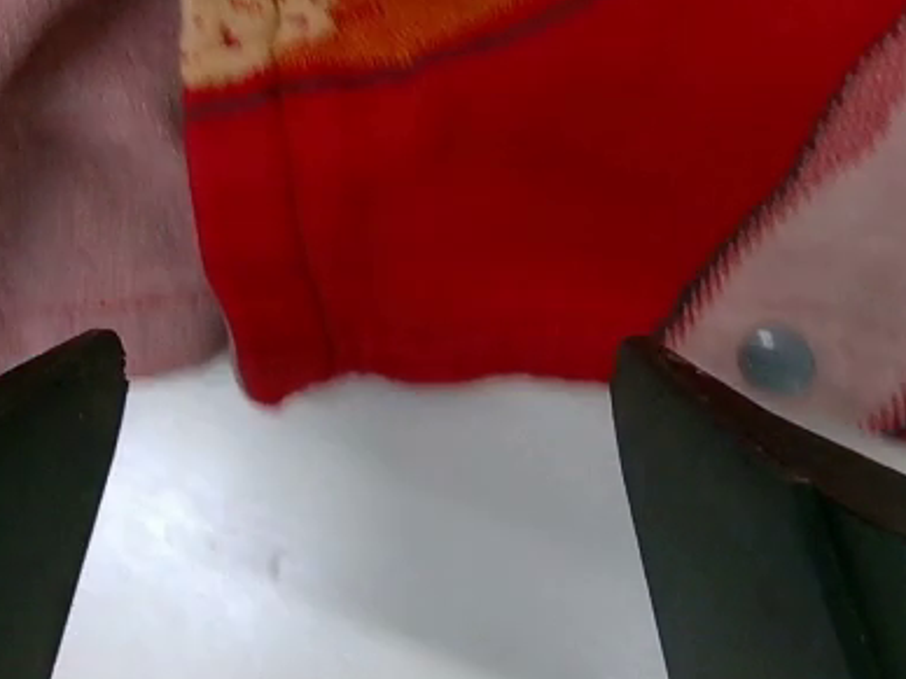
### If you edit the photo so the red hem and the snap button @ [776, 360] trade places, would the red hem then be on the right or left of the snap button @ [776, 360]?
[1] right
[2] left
1

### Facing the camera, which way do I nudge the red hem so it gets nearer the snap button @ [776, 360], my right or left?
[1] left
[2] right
1

